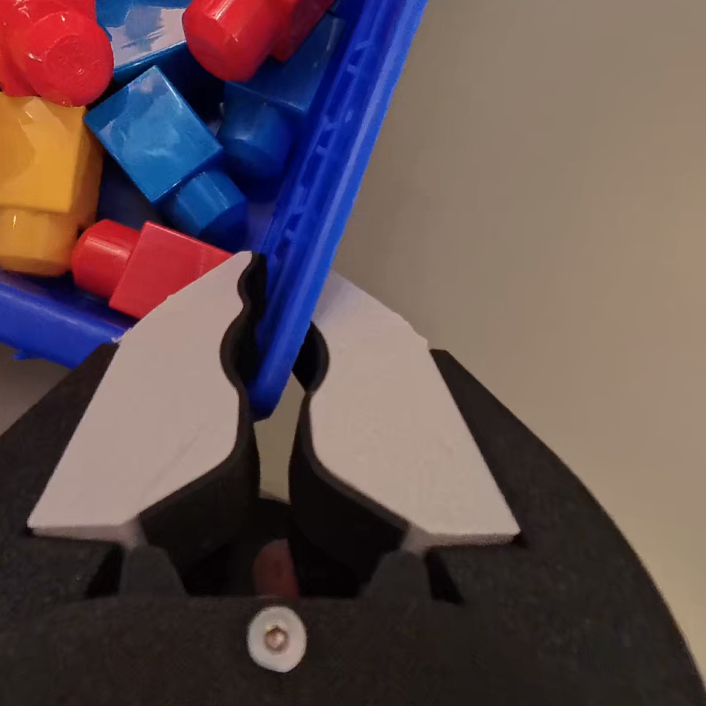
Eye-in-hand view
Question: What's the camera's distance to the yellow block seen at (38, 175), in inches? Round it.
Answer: The yellow block seen at (38, 175) appears at a camera distance of 5 in.

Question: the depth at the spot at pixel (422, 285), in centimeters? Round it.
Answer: Along the camera's viewing axis, the spot at pixel (422, 285) is 21 cm out.

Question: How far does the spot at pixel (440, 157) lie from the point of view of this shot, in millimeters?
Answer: The depth of the spot at pixel (440, 157) is 208 mm.

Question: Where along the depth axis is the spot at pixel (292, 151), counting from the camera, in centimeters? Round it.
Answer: The spot at pixel (292, 151) lies at roughly 17 cm from the camera.

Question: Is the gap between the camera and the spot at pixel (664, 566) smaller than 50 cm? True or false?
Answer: True

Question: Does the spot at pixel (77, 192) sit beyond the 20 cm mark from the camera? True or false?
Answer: False

